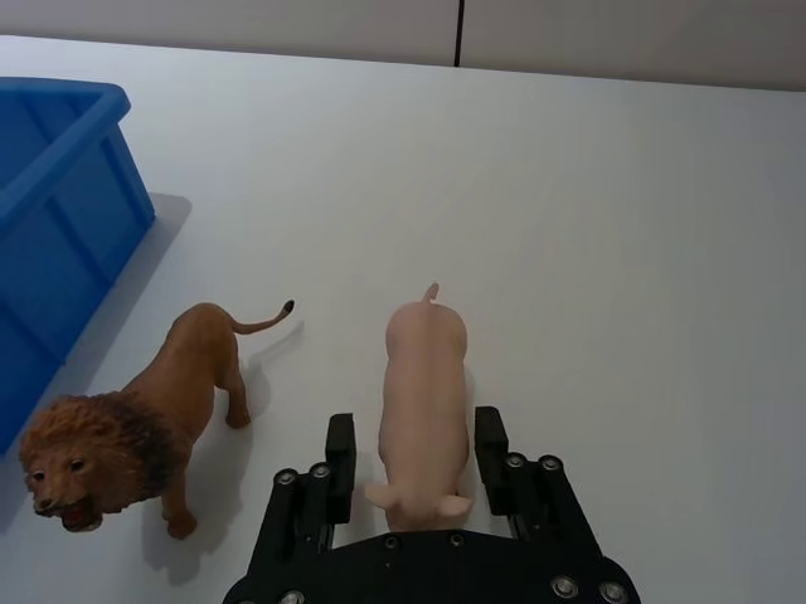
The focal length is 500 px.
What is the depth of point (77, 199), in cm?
21.4
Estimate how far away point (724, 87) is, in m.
0.396
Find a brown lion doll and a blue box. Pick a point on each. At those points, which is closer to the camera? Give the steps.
Brown lion doll: at (140, 434), depth ≈ 13.2 cm
Blue box: at (63, 165), depth ≈ 19.9 cm
Comparison: 13.2 < 19.9
Closer to the camera: brown lion doll
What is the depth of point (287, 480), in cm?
14.3
